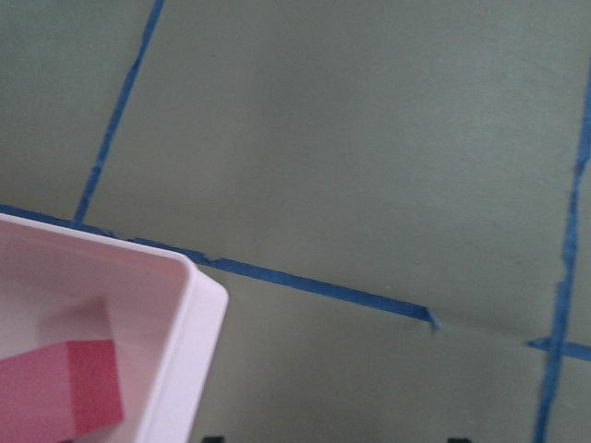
pixel (225, 326) range from camera - 0.342 meters
far object pixel (389, 403) vs pixel (21, 95) - pixel (21, 95)
pixel (78, 192) distance to camera - 0.391 meters
